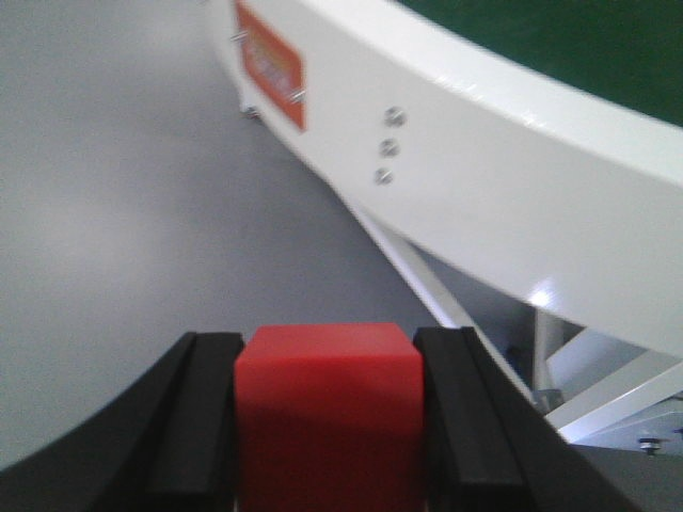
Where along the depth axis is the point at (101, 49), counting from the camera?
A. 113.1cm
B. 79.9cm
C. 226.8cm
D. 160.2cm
D
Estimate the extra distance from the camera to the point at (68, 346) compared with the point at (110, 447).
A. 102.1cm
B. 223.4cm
A
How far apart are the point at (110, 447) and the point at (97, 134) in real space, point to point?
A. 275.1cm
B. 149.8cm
B
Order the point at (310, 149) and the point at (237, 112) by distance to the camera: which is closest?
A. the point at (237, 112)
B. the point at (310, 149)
B
